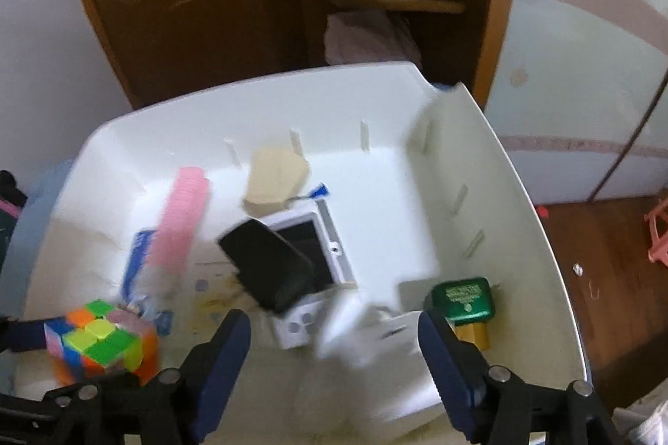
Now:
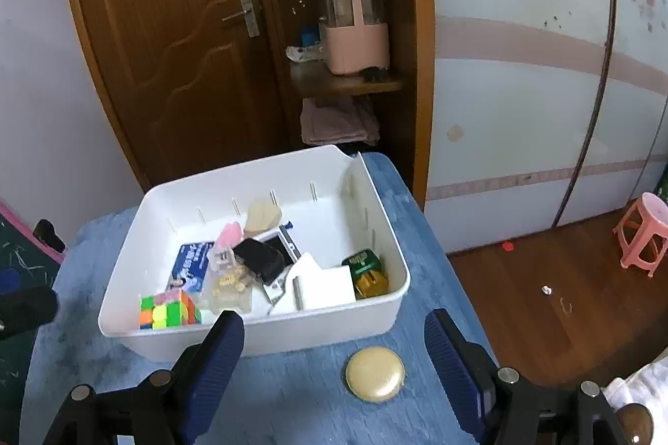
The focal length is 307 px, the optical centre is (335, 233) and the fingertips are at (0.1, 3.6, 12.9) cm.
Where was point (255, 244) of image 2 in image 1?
[262, 239]
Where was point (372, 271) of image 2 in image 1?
[488, 320]
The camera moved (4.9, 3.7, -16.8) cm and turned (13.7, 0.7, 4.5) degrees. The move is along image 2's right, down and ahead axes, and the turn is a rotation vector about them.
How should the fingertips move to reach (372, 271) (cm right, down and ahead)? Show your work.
Match in image 1: (488, 320)
Lens distortion: too large to triangulate
Estimated depth ≈ 30.5 cm
Right of the camera = (x - centre x) · depth / focal length = (372 - 335) · 30.5 / 307 = 3.7 cm
Down from the camera = (y - centre y) · depth / focal length = (271 - 233) · 30.5 / 307 = 3.8 cm
From the fingertips = (right, down, depth) - fingertips = (3.7, 3.8, 30.5) - (0.1, 3.6, 12.9) = (3.6, 0.2, 17.6) cm
Would closing now pinch that exact spot? no
